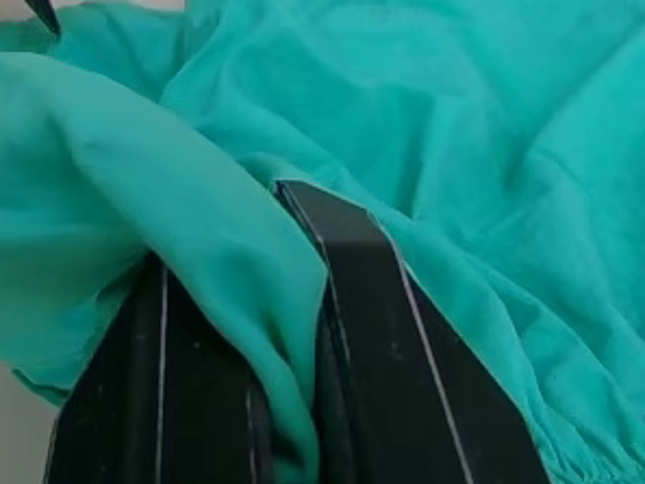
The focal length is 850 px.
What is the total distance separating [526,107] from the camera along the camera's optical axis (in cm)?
27.6

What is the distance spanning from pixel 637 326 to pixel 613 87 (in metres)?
0.088

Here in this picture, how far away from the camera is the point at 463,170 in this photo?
0.832ft

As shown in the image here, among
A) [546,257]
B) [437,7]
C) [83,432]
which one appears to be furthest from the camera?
[437,7]

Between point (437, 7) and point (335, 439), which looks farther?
point (437, 7)

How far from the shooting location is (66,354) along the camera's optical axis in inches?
3.59

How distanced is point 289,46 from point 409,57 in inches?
1.86

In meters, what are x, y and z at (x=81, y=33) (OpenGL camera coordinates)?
(-0.089, 0.077, -0.302)

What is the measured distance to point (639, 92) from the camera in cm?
27.8

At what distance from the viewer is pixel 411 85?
0.279 metres

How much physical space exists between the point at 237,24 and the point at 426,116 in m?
0.075

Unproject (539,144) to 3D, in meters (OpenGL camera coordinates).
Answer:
(0.063, 0.029, -0.256)

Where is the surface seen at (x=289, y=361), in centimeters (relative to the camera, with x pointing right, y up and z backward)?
(-0.3, -0.9, -6.7)

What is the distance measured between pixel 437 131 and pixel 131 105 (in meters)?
0.181

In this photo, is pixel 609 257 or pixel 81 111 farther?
pixel 609 257

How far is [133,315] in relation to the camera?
0.065m

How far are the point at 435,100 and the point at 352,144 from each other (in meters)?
0.029

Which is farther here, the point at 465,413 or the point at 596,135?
the point at 596,135

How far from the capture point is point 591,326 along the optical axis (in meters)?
0.216

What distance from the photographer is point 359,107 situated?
0.859 feet

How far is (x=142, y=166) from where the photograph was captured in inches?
2.87

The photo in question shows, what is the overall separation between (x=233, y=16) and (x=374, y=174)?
8.2 centimetres

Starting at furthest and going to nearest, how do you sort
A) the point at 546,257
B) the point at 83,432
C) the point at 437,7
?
the point at 437,7 → the point at 546,257 → the point at 83,432
